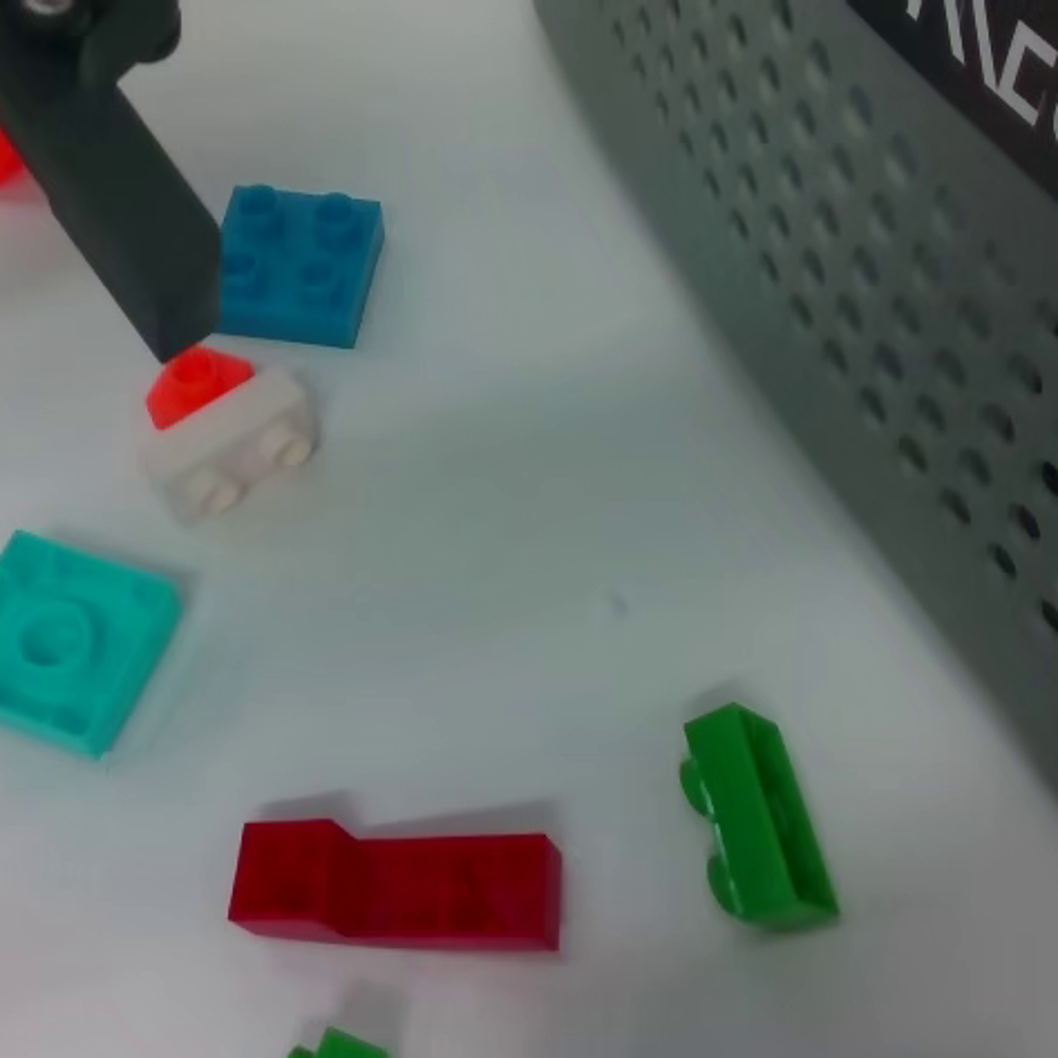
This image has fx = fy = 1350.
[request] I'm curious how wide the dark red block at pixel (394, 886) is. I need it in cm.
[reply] 1.6 cm
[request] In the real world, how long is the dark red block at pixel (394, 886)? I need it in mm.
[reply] 50 mm
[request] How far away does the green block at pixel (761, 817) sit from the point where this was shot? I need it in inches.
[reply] 7.9 in
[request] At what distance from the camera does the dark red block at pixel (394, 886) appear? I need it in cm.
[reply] 20.6 cm
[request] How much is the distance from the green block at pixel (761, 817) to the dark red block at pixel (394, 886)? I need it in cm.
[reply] 5.6 cm
